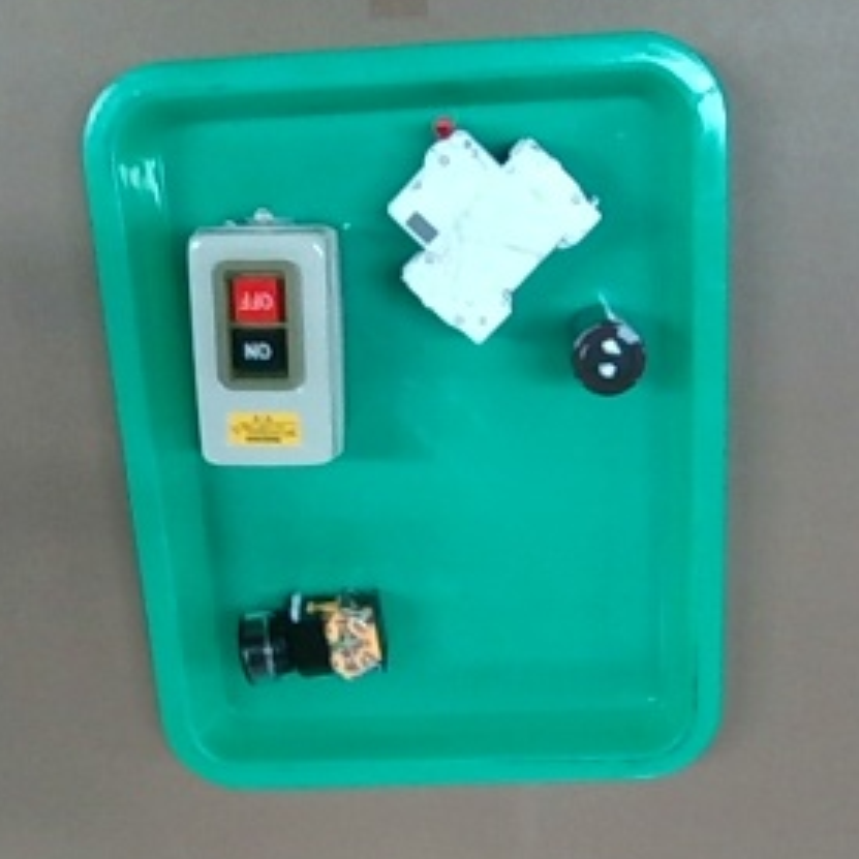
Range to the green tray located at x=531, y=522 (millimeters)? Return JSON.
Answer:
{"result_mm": 563}
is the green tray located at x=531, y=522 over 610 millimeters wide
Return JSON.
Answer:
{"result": false}
